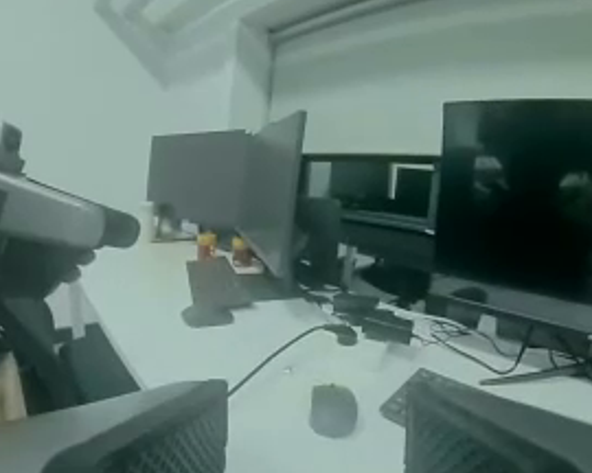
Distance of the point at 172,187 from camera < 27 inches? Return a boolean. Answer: False
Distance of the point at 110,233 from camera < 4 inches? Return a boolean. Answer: False
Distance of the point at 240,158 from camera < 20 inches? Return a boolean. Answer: False
